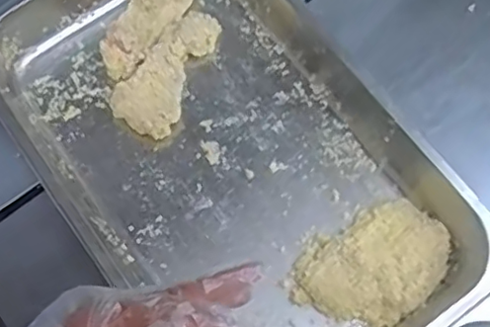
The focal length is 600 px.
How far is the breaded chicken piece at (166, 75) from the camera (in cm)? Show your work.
Endpoints: (195, 10), (133, 130)
Actual span ~ 14.8 cm
Apparent span = sqrt((195 - 133)**2 + (130 - 10)**2) = 135 px
Distance = focal length * actual span / apparent span = 600 * 14.8 / 135 = 65.8 cm
